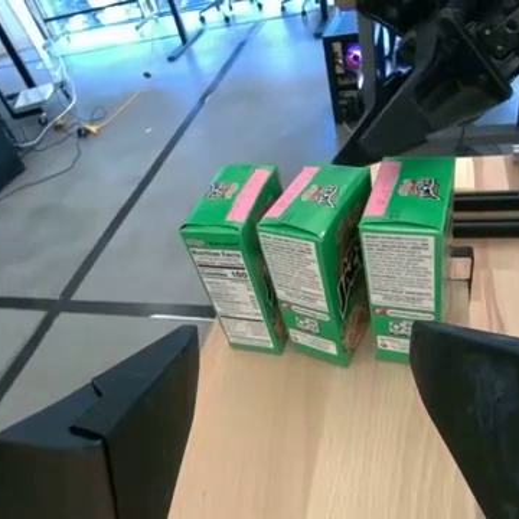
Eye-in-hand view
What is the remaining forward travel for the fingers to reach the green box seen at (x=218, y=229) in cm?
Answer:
17.0
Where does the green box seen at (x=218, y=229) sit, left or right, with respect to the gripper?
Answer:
left
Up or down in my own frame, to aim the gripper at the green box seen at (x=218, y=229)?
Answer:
down
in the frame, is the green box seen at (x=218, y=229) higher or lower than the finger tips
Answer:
higher
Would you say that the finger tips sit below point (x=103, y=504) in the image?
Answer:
no
